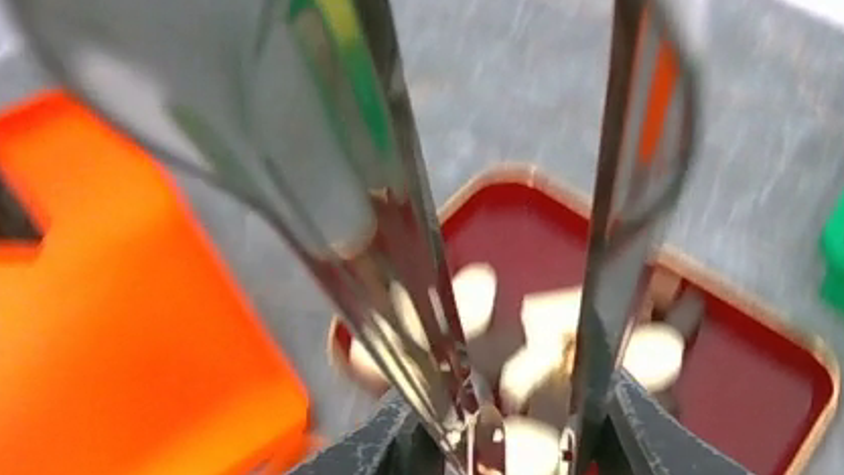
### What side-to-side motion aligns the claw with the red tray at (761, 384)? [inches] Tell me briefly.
Around 5.0 inches right.

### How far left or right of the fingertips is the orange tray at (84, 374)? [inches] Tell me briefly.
About 9.5 inches left.

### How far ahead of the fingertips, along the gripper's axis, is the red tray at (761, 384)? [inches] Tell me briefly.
Something like 5.9 inches.

